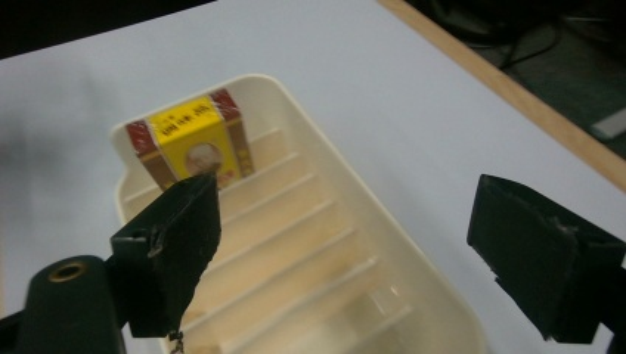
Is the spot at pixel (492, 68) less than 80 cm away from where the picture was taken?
yes
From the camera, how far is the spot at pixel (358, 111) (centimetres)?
Somewhere near 35.2 cm.
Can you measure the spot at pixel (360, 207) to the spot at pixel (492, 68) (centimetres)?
That's roughly 33.8 cm.
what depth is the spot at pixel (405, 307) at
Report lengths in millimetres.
The camera is 188 mm from the spot at pixel (405, 307).
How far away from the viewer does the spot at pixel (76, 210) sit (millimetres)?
287 mm, roughly.
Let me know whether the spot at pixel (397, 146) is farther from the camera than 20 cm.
yes
